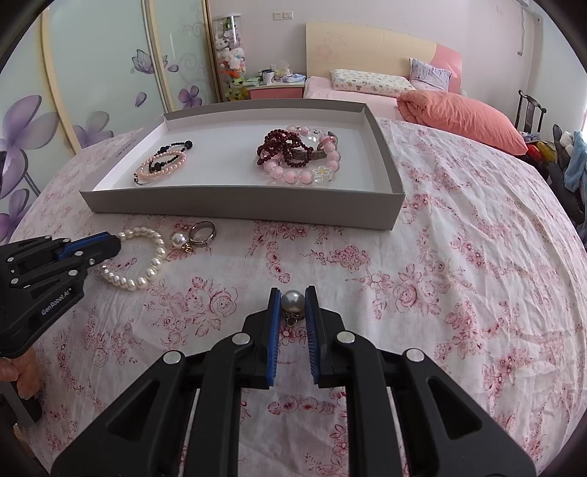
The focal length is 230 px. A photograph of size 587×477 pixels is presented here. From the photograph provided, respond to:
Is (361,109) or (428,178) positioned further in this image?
(361,109)

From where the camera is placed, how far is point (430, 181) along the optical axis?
0.20 m

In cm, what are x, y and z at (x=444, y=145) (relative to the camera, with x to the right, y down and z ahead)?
(22.2, -13.6, 25.7)

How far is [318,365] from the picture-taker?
0.214 ft

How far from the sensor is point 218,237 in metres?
0.16

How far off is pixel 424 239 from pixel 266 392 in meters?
0.15

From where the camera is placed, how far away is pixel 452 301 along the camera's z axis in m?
0.12

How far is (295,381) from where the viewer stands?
10.0 cm

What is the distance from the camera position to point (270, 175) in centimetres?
19.7

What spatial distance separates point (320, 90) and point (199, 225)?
1596 mm

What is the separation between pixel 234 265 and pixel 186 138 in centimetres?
24.6

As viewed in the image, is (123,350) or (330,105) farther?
(330,105)

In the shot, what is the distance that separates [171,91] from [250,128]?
149.1cm

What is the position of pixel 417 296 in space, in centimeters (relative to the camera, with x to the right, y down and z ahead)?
(7.9, 3.7, 12.5)

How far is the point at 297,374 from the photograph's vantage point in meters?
0.10

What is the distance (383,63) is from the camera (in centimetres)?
142.0

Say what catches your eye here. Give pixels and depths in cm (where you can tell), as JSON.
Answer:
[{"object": "single pearl earring", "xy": [292, 300], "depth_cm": 11.8}, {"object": "ring", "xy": [203, 232]}]
